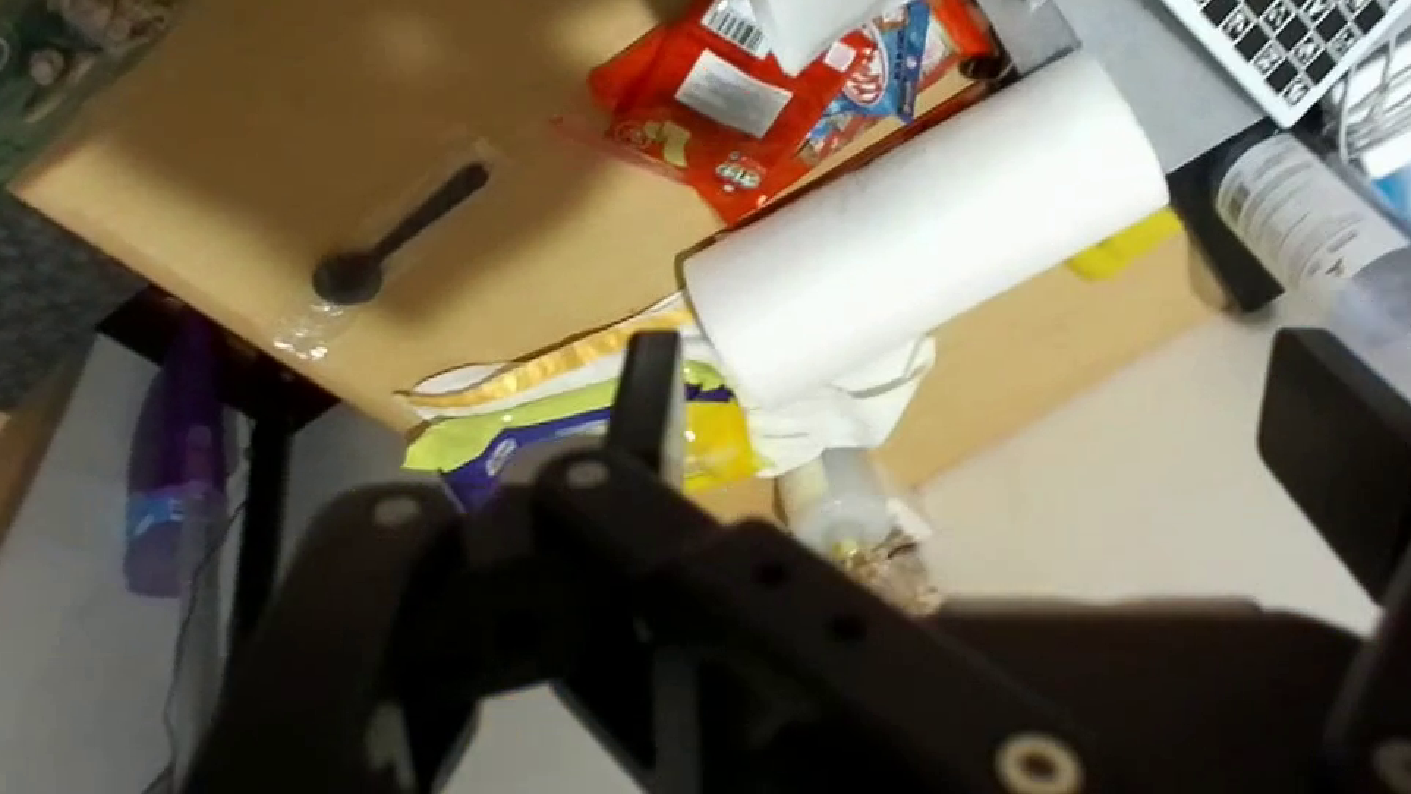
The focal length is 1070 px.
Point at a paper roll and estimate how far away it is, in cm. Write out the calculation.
Location: (926, 232)
Edge pixels: (714, 344), (1136, 121)
Size in pixels = sqrt((1136 - 714)^2 + (344 - 121)^2) = 477 px
Physical size: about 28.0 cm
Distance = focal length * physical size / size in pixels = 1070 * 28.0 / 477 = 62.8 cm
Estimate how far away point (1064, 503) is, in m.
0.85
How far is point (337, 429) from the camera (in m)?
1.54
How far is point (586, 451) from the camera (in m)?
0.12
